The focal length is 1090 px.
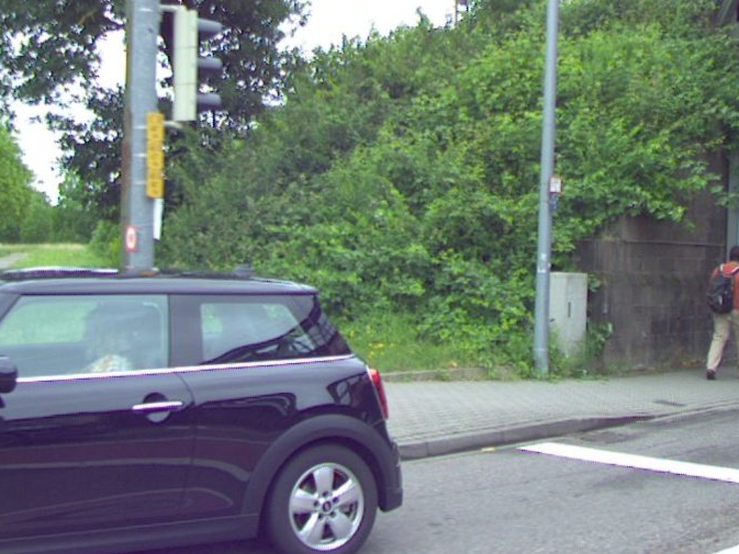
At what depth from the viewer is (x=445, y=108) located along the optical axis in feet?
59.4

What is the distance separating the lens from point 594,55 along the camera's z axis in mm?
18767

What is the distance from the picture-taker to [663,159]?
1585 cm

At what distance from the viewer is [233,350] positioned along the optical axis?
6.39 meters

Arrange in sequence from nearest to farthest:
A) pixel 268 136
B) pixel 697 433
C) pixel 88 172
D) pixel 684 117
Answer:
1. pixel 697 433
2. pixel 684 117
3. pixel 268 136
4. pixel 88 172

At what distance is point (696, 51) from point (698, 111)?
1485 mm

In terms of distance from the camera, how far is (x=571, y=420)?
10.4m

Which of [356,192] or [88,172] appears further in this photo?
[88,172]

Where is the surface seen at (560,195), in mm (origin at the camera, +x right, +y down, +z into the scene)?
(2301, -967, 13649)

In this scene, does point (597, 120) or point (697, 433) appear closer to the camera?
point (697, 433)

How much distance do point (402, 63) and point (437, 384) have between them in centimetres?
956

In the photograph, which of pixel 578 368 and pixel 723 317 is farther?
pixel 723 317

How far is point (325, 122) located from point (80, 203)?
8567mm

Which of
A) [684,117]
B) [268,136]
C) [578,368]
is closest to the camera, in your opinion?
[578,368]

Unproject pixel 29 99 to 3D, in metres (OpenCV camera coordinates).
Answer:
(-6.74, -3.37, 20.88)

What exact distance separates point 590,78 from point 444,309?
503cm

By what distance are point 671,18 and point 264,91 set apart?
8629 millimetres

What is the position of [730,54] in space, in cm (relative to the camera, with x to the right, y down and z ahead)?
(581, -350, 1837)

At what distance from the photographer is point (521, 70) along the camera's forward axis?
17844 mm

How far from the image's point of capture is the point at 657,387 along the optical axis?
43.8ft

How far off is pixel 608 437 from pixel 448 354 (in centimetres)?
359

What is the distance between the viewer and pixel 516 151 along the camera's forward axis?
54.4 feet

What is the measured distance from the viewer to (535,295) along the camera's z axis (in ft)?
47.9
